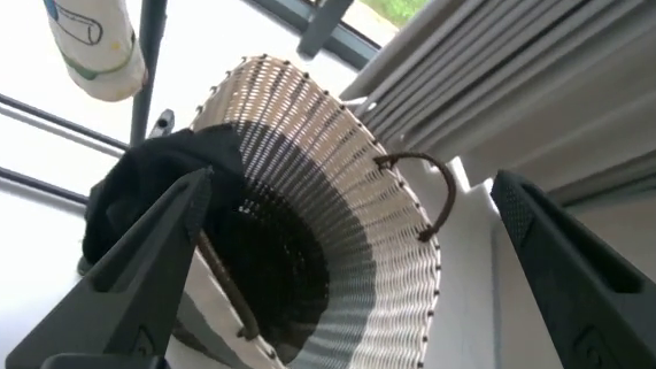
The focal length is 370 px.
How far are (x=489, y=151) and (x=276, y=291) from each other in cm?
81.1

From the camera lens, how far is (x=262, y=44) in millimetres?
1110

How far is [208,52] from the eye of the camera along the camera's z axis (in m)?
1.01

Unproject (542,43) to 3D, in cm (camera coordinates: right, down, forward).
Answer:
(48.6, -32.0, 84.8)

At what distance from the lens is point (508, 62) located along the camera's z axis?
0.91 m

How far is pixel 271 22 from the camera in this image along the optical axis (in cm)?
115.8

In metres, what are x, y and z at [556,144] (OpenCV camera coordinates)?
(0.667, -0.118, 1.093)

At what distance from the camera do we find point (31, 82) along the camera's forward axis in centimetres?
76.9

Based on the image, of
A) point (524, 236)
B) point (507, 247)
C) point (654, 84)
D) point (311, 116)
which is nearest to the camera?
point (524, 236)

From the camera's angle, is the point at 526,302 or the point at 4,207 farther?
the point at 526,302

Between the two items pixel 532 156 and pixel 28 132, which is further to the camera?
pixel 532 156

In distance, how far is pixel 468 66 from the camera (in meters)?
0.94

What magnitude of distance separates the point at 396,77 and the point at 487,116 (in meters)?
0.28

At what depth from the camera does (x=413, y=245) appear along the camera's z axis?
598mm

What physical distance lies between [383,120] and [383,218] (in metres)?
0.58

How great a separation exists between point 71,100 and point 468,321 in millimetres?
1201

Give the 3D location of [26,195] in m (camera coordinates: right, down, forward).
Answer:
(-0.583, 0.022, 0.700)

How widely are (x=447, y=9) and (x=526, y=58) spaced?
21.9cm

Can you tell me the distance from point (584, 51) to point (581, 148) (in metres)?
0.36

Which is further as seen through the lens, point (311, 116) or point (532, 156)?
point (532, 156)

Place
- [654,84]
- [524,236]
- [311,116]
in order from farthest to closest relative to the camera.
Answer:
[654,84]
[311,116]
[524,236]

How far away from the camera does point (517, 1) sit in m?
0.80

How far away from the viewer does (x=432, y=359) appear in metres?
1.02
